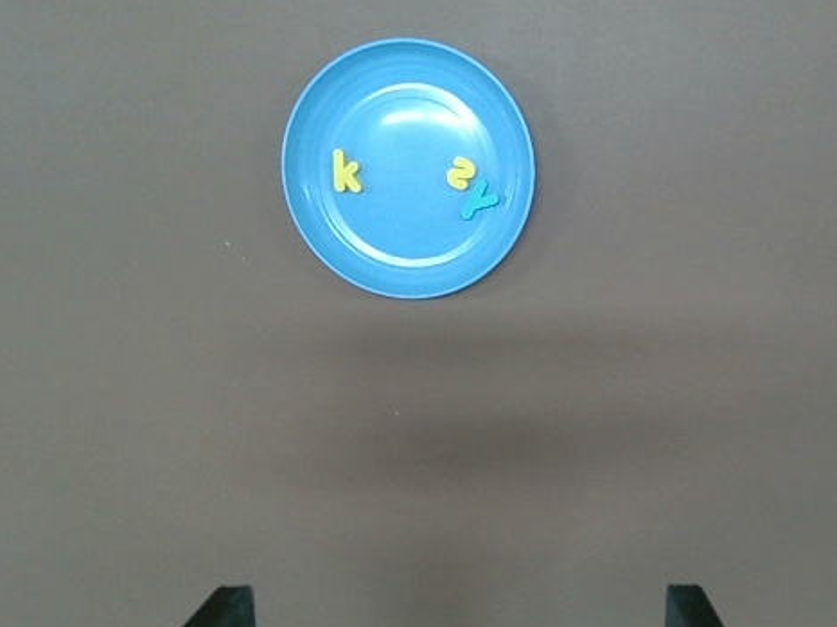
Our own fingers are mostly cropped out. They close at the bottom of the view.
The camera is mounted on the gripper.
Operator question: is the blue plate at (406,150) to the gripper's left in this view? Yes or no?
Yes.
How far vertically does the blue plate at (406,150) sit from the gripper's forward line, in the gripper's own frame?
Up 6.9 inches.
